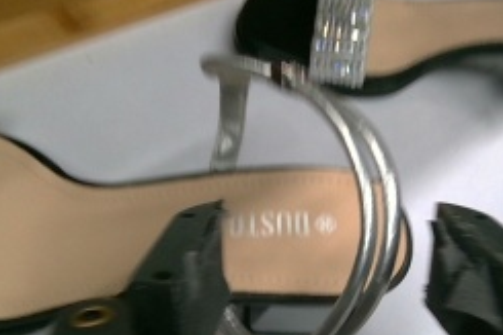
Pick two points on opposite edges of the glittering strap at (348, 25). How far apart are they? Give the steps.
Actual span ≈ 2.7 cm
Opposite edges: (317, 20), (367, 29)
Apparent span = √((367 − 317)² + (29 − 20)²) = 51 px
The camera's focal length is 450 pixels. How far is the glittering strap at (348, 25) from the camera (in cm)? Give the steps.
Distance = focal length × actual span / apparent span = 450 × 2.7 / 51 = 23.8 cm
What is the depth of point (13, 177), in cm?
17.8
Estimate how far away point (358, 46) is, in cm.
23.7
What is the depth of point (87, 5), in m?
0.245
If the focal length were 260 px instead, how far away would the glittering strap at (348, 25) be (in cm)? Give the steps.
Distance = focal length × actual span / apparent span = 260 × 2.7 / 51 = 13.8 cm
